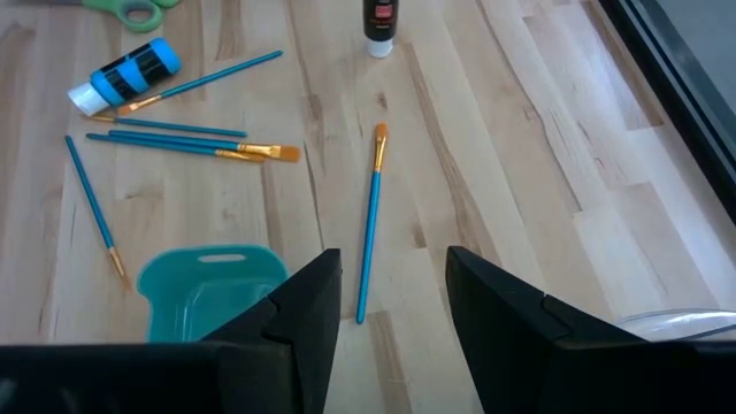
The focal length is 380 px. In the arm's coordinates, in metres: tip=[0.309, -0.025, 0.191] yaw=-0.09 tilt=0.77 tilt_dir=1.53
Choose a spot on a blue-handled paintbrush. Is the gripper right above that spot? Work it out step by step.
Blue-handled paintbrush: pixel (382, 130)
Where the gripper would land: (391, 330)
Gap right in the picture ≈ -0.005 m
Gap up in the picture ≈ 0.182 m
Picture right, in the arm's axes = (cos(yaw), sin(yaw)) = (cos(-0.09), sin(-0.09)) = (0.996, -0.090)
Picture up, in the arm's axes = (-sin(yaw), cos(yaw)) = (0.090, 0.996)
Move = gap right × picture right + gap up × picture up = -0.005 × (0.996, -0.090) + 0.182 × (0.090, 0.996) = (0.011, 0.182) m
Goal = tip + move = (0.309, -0.025) + (0.011, 0.182) = (0.320, 0.157) m
Length of the move = √(0.011² + 0.182²) = 0.182 m
Lined up (within 0.02 m)? 0.182 ≥ 0.02, so no
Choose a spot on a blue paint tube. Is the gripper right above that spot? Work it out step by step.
Blue paint tube: pixel (123, 78)
Where the gripper would land: (391, 330)
Gap right in the picture ≈ -0.247 m
Gap up in the picture ≈ 0.219 m
Picture right, in the arm's axes = (cos(yaw), sin(yaw)) = (cos(-0.09), sin(-0.09)) = (0.996, -0.090)
Picture up, in the arm's axes = (-sin(yaw), cos(yaw)) = (0.090, 0.996)
Move = gap right × picture right + gap up × picture up = -0.247 × (0.996, -0.090) + 0.219 × (0.090, 0.996) = (-0.226, 0.240) m
Goal = tip + move = (0.309, -0.025) + (-0.226, 0.240) = (0.083, 0.215) m
Length of the move = √((-0.226)² + 0.240²) = 0.330 m
Lined up (within 0.02 m)? 0.330 ≥ 0.02, so no
